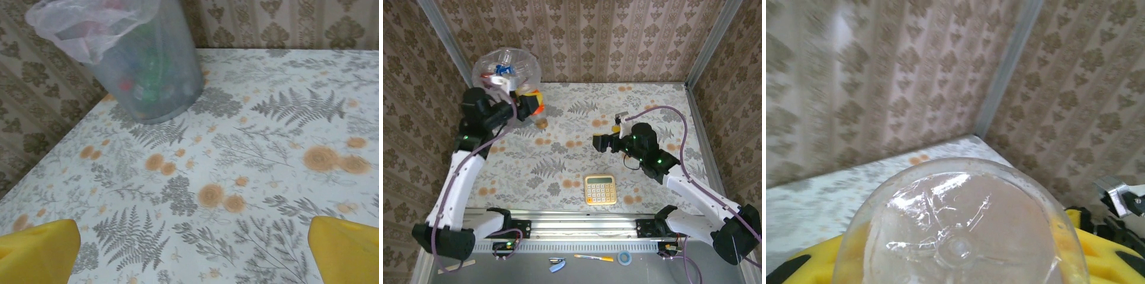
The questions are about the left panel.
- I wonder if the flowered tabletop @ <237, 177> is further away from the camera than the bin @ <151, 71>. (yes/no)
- No
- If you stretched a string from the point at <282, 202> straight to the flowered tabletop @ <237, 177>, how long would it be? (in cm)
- It's about 7.8 centimeters.
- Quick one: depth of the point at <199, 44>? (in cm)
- Around 68.8 centimeters.
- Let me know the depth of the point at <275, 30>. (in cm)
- It's roughly 53.1 centimeters from the lens.
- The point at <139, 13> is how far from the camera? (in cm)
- Close to 33.6 centimeters.
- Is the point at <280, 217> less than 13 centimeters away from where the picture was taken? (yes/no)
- No
